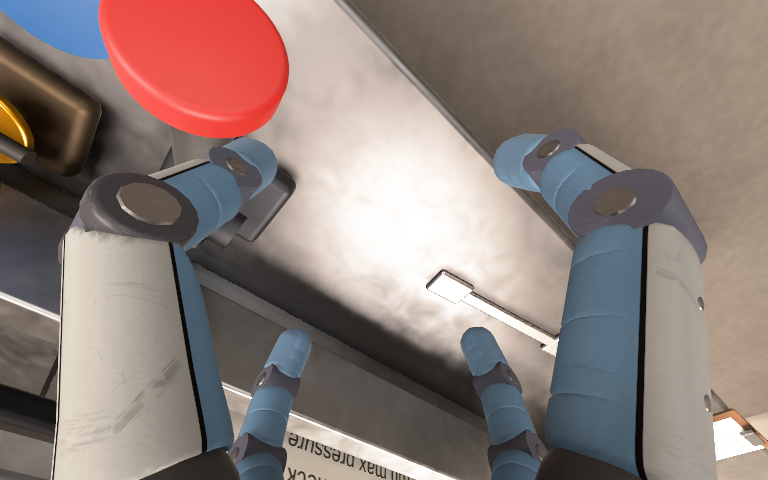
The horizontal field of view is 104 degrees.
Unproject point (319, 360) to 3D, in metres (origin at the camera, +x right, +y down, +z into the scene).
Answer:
(-0.115, 0.215, 0.543)

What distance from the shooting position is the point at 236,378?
42.9cm

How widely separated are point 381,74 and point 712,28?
140.3cm

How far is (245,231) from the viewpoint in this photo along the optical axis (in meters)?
0.472

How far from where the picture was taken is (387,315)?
63.4 centimetres

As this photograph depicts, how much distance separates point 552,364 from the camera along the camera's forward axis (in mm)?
720

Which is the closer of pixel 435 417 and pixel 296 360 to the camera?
pixel 296 360

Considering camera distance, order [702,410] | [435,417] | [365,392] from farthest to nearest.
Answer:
[435,417] → [365,392] → [702,410]

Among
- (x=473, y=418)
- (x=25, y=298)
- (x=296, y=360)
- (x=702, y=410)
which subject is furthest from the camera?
(x=473, y=418)

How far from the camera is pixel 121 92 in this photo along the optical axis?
39.8cm

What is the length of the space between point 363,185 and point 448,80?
0.898m

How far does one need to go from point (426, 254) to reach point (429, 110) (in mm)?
241

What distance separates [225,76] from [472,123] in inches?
49.48

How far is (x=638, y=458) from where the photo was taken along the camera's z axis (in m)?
0.036

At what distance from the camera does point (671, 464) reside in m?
0.035

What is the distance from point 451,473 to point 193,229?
2.354ft

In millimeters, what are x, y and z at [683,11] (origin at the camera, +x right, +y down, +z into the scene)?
(999, -762, 1015)

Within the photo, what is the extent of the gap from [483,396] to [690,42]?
1578 millimetres

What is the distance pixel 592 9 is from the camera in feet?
3.335

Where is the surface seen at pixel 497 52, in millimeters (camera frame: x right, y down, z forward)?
(408, -673, 1092)

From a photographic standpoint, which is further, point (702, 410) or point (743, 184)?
point (743, 184)

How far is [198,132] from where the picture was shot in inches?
5.07

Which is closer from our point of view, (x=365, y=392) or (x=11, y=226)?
(x=11, y=226)
